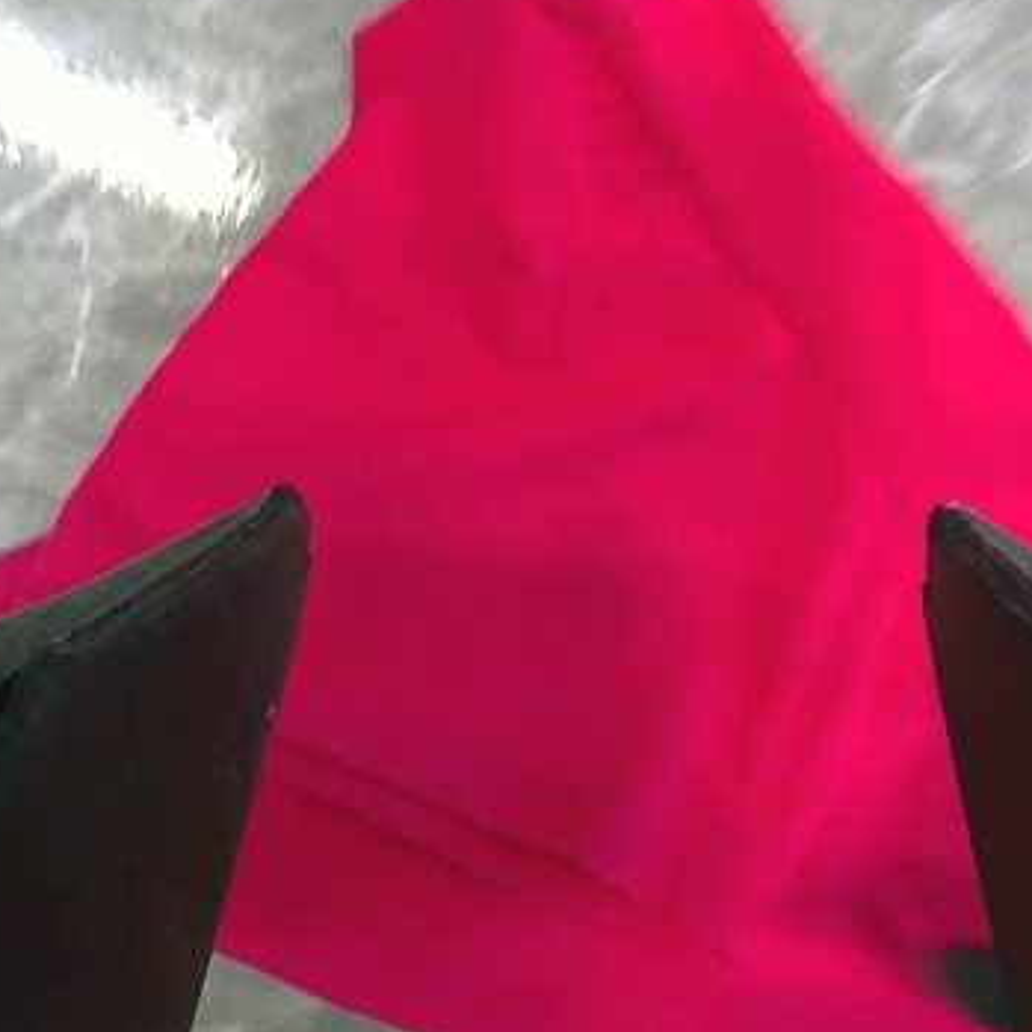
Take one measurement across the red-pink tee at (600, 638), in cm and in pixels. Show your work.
True size ≈ 25.1 cm
Edge pixels: (230, 954), (1002, 297)
Apparent size = √((1002 - 230)² + (954 - 297)²) = 1014 px
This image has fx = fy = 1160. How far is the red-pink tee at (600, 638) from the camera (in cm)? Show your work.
Distance = focal length × true size / apparent size = 1160 × 25.1 / 1014 = 28.7 cm
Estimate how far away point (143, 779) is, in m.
0.10
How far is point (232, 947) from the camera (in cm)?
24.7
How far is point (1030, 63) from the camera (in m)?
0.33
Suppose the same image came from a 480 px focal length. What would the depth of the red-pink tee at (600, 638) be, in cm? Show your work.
Distance = focal length × true size / apparent size = 480 × 25.1 / 1014 = 11.9 cm
